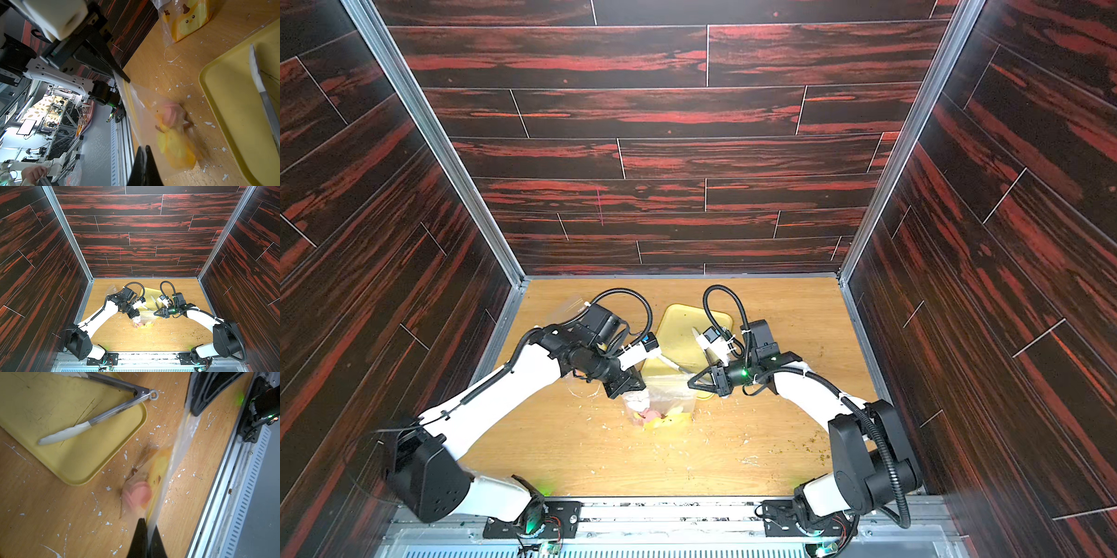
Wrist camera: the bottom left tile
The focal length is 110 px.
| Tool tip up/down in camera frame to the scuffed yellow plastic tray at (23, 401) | up |
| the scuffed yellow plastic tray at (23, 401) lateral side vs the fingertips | left |
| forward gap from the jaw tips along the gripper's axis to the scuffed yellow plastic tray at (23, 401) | 17.2 centimeters |
